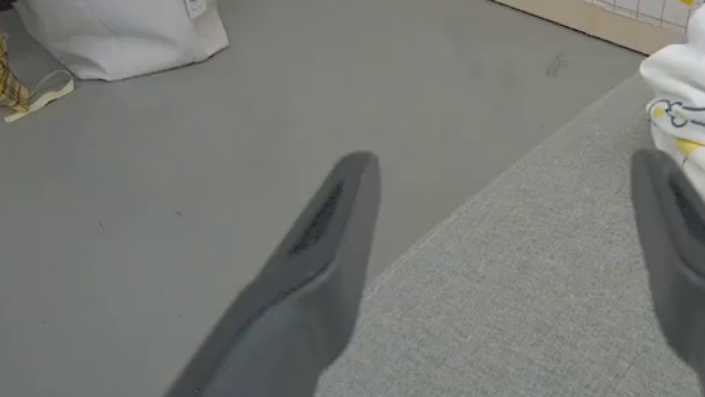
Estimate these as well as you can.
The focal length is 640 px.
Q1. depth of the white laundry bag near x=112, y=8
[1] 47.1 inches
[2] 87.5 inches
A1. 1

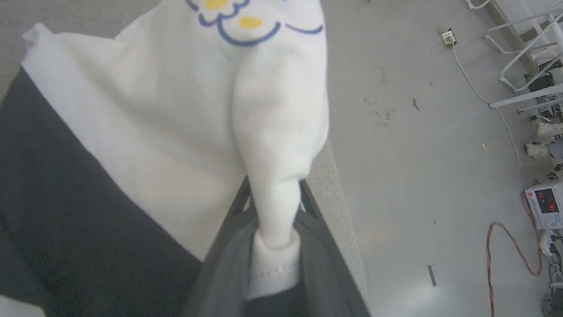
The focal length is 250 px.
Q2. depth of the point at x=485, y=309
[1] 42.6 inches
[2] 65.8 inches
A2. 1

